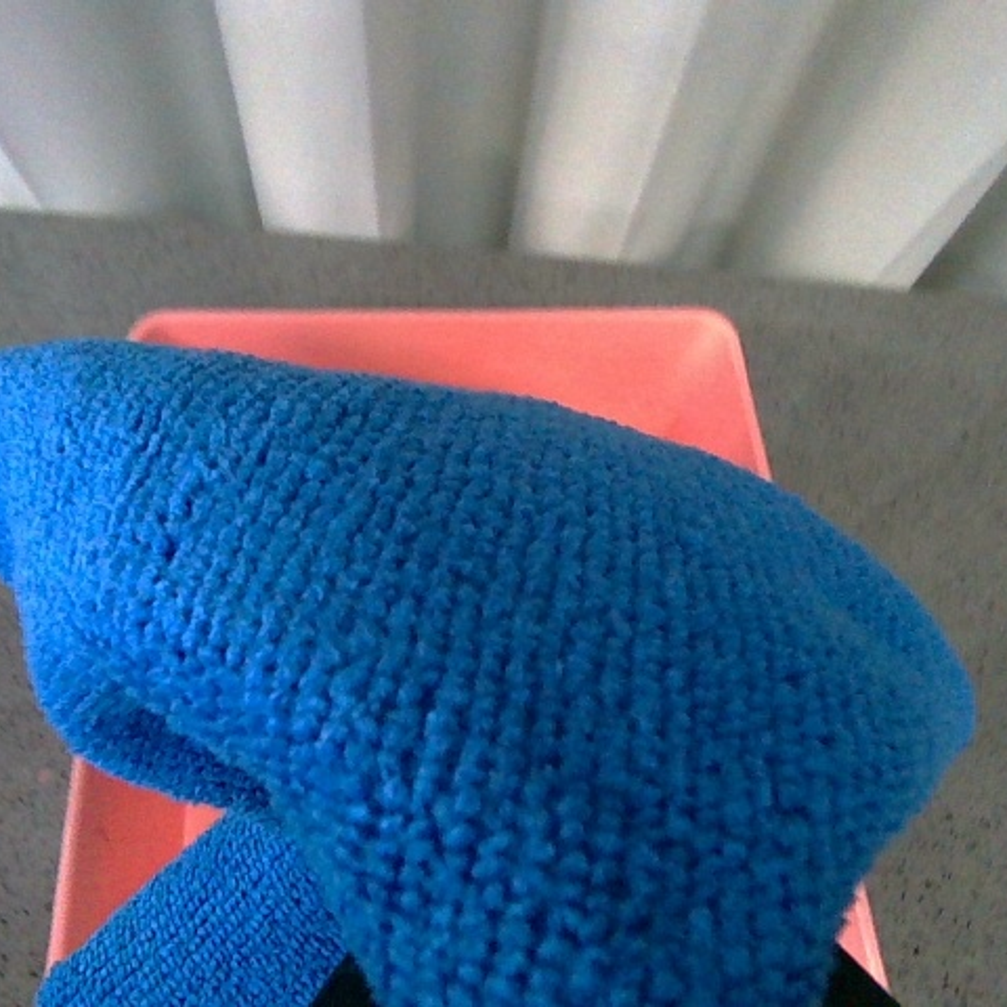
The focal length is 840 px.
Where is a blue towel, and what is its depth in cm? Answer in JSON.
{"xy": [582, 718], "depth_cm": 6.3}
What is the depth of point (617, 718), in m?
0.064
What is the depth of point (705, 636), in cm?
7.0
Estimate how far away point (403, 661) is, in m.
0.065
